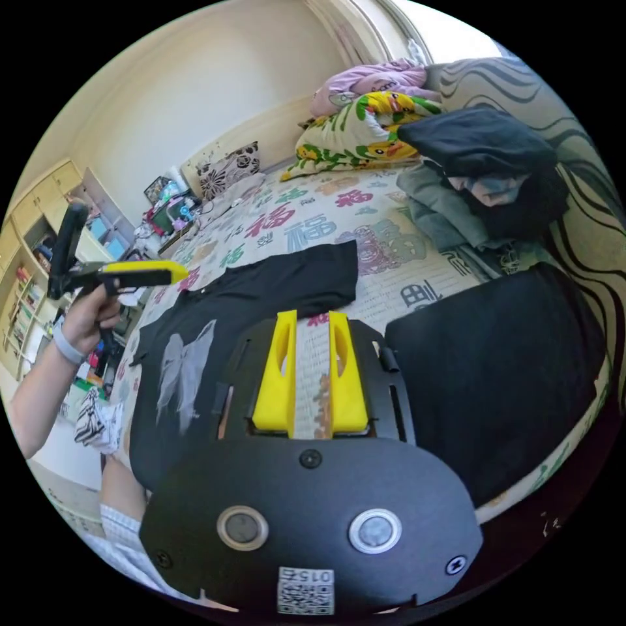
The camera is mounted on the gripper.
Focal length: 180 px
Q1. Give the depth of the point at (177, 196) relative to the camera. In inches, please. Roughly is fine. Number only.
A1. 46

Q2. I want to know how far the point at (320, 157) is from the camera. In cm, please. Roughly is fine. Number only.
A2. 71

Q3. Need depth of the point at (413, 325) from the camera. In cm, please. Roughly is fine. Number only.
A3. 14

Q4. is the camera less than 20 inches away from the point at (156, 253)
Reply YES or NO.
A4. NO

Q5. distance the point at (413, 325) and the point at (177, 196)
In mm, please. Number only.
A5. 1990

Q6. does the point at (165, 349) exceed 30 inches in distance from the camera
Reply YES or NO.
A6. NO

